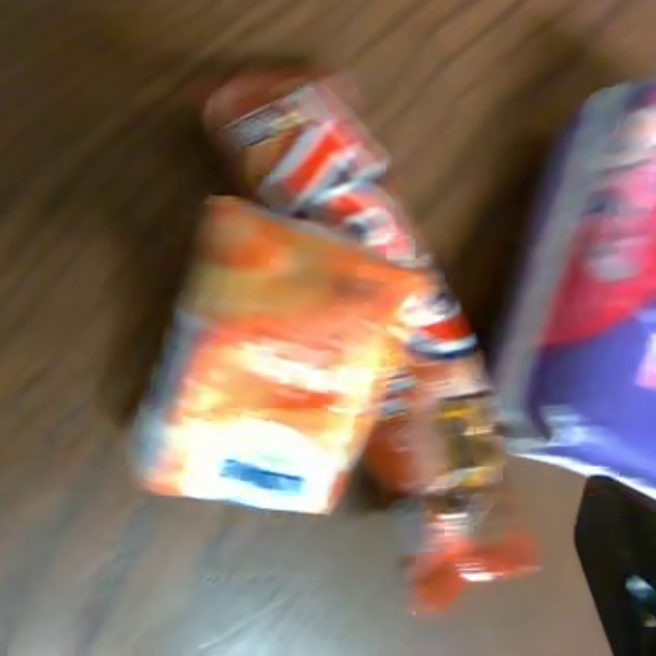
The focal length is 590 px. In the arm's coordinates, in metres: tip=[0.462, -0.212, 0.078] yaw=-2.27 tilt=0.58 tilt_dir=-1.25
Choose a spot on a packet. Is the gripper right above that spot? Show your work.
Packet: at (259, 409)
Going straight down, the gripper lands at: (189, 473)
Gap right in the image ~ 0.016 m
Gap up in the image ~ 0.016 m
Image right, in the arm's axes = (cos(yaw), sin(yaw)) = (cos(-2.27), sin(-2.27)) = (-0.644, -0.765)
Image up, in the arm's axes = (-sin(yaw), cos(yaw)) = (0.765, -0.644)
Move = gap right * image right + gap up * image up = 0.016 * (-0.644, -0.765) + 0.016 * (0.765, -0.644) = (0.002, -0.023) m
Goal = tip + move = (0.462, -0.212) + (0.002, -0.023) = (0.464, -0.235) m
Distance to move = sqrt(0.002**2 + (-0.023)**2) = 0.023 m
Lined up (within 0.02 m)? 0.023 >= 0.02, so no
